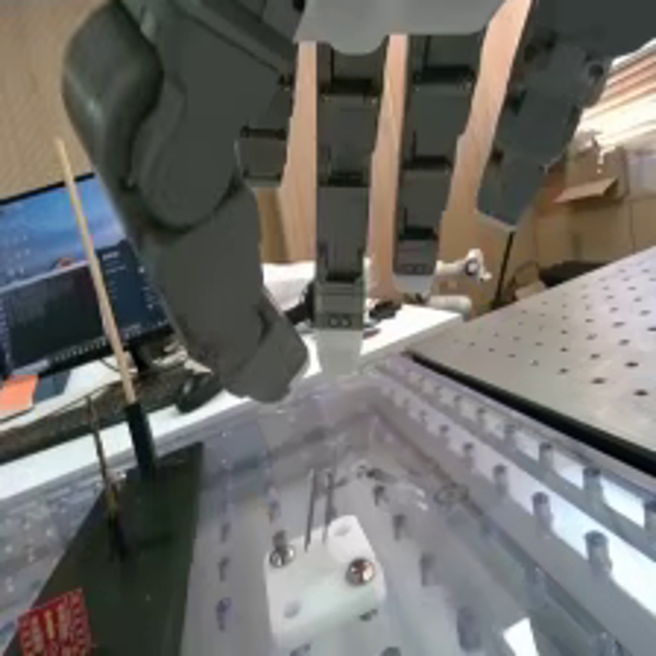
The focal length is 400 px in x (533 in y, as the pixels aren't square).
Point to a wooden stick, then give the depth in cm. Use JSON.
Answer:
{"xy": [98, 279], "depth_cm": 26.9}

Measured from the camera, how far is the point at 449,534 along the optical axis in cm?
15.2

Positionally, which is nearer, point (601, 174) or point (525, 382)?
point (525, 382)

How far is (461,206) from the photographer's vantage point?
2.920m

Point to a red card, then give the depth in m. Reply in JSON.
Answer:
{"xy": [57, 628], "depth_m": 0.130}

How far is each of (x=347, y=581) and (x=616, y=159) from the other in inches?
116.48

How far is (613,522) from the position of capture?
0.444 feet

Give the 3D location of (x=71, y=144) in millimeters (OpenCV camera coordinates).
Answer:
(-1583, -832, 2415)

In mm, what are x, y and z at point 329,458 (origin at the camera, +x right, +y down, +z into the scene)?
(-2, 58, 234)

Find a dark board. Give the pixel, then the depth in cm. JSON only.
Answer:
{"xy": [150, 549], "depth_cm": 18.9}

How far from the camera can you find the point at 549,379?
0.805 ft

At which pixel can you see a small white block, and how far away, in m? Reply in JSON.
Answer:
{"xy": [323, 578], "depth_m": 0.141}

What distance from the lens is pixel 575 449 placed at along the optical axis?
0.175 meters

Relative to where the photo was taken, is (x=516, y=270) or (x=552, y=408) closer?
(x=552, y=408)

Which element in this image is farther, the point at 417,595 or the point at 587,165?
the point at 587,165

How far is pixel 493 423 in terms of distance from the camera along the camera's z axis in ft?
0.705

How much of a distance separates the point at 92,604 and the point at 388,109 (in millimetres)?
2803

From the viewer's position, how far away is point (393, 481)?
19.4cm

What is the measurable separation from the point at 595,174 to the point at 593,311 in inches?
109.32

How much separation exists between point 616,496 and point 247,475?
185 millimetres

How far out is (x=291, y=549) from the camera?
158 millimetres
